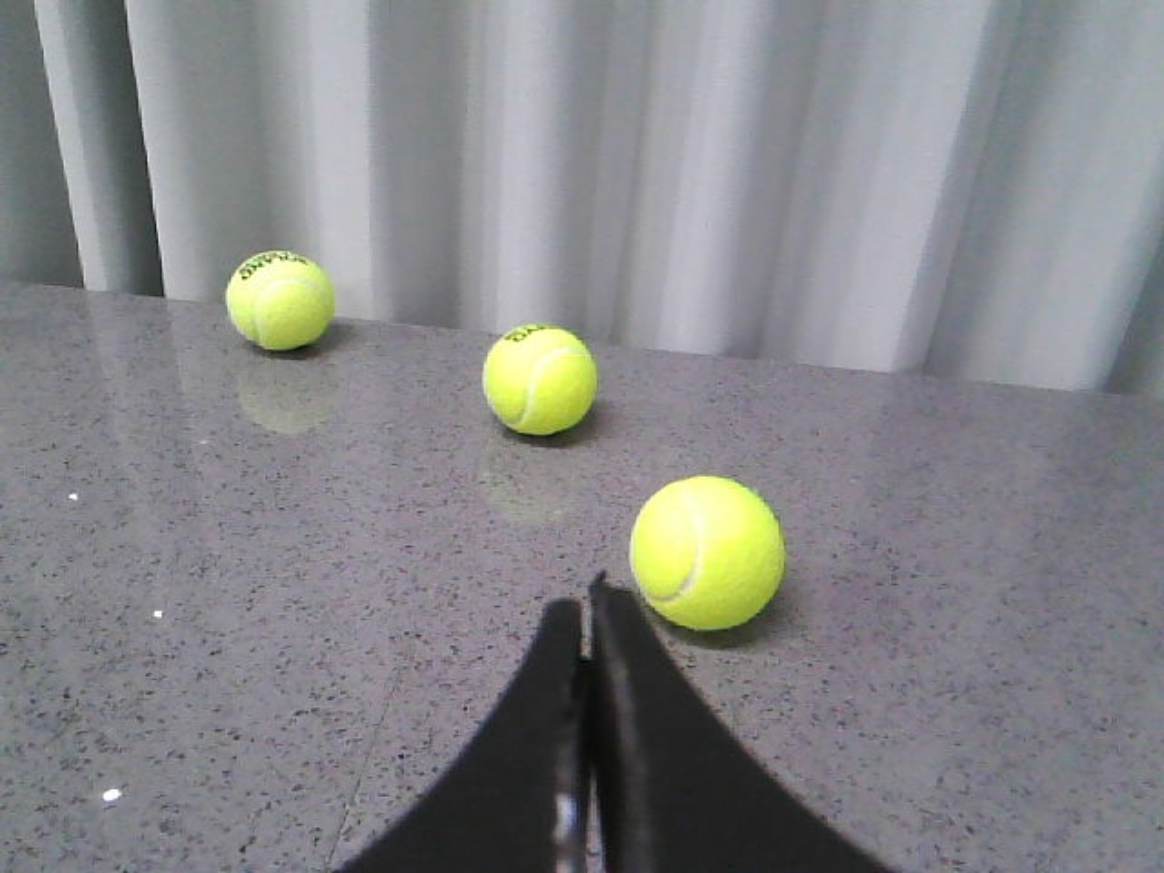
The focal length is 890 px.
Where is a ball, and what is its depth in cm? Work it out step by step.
Pixel: (704, 537)
Opposite edges: (630, 553), (784, 553)
Span in pixels = 784 - 630 = 154 px
Physical span: about 6.6 cm
Distance from the camera = focal length * physical span / span in pixels = 890 * 6.6 / 154 = 38.1 cm
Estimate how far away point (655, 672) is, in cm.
9.1
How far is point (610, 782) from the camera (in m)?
0.087
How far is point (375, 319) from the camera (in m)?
0.683
